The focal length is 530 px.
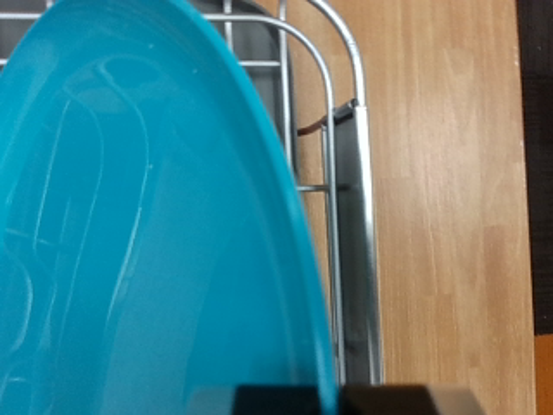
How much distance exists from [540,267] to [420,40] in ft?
3.289

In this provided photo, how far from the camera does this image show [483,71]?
0.386m

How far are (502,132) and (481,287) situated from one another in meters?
0.114

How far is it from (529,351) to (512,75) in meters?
0.204

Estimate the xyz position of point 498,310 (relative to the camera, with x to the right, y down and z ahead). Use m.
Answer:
(0.155, 0.076, 0.387)

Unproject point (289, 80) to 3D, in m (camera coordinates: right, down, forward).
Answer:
(0.002, -0.076, 0.317)

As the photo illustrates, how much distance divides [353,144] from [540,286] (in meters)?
1.121

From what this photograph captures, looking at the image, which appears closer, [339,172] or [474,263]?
[339,172]

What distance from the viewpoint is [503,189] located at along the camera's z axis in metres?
0.389

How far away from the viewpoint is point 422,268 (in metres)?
0.375

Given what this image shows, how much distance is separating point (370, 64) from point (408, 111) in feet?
0.139

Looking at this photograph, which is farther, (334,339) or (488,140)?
(488,140)

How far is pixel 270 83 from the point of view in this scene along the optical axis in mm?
324

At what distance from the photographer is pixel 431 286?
14.80 inches

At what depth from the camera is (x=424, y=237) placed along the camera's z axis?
0.375 meters

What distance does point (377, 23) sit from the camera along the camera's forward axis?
369 mm

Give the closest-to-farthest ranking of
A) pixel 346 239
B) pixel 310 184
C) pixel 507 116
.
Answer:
pixel 346 239 < pixel 310 184 < pixel 507 116

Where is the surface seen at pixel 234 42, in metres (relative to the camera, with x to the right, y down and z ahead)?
(-0.031, -0.100, 0.322)

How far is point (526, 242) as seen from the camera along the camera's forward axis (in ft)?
1.288

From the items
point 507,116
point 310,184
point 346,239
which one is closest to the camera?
point 346,239

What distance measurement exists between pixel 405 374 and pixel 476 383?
5.6 cm

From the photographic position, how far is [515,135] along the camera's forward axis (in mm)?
391

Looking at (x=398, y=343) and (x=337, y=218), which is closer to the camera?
(x=337, y=218)
